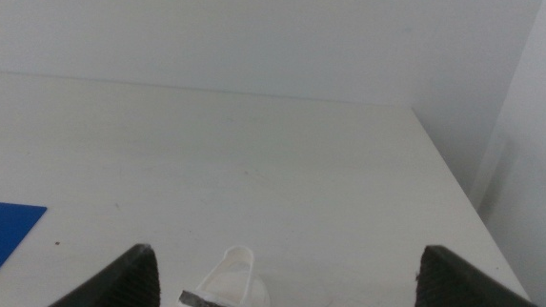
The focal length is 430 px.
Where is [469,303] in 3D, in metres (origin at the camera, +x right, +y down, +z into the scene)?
(0.042, 0.032, 0.093)

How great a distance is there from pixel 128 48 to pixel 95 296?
0.579 metres

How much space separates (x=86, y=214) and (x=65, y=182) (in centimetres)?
5.9

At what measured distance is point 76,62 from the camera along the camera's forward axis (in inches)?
24.27

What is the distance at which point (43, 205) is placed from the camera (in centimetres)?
36.7

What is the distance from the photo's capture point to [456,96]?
65.2 cm

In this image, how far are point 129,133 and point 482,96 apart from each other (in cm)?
50.7

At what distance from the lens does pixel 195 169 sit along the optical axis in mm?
443

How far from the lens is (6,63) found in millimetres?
617

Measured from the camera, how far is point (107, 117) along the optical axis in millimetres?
524

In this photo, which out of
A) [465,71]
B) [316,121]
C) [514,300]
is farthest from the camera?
[465,71]

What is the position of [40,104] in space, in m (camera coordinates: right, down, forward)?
(-0.288, -0.061, 0.534)

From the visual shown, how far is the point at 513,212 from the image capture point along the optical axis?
61.1cm

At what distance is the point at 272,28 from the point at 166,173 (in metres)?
0.277

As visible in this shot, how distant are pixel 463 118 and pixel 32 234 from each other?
0.597 meters

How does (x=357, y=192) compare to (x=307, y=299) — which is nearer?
(x=307, y=299)

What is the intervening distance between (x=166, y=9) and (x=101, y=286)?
1.827 feet

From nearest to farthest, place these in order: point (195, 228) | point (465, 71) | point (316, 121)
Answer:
point (195, 228), point (316, 121), point (465, 71)

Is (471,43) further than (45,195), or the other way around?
(471,43)

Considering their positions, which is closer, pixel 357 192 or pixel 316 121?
pixel 357 192

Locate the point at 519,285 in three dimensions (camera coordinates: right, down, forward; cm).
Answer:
(19.4, 10.4, 34.2)

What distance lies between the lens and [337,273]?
0.331m

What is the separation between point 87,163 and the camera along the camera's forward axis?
43.0 centimetres
